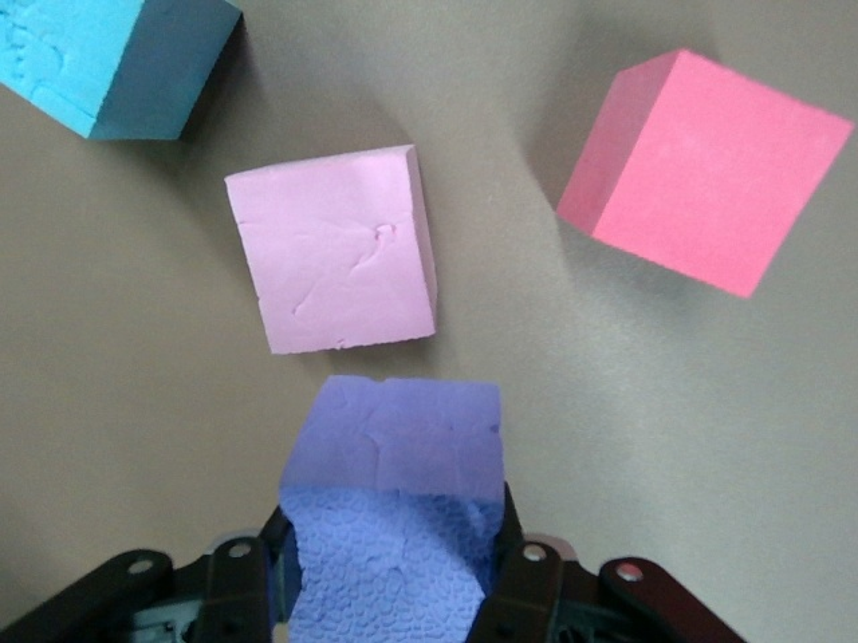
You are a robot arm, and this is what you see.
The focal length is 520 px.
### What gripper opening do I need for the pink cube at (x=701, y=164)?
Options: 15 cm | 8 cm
8 cm

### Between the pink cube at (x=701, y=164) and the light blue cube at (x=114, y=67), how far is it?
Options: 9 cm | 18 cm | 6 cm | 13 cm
18 cm

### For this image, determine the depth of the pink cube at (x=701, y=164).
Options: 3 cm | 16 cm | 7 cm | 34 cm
16 cm

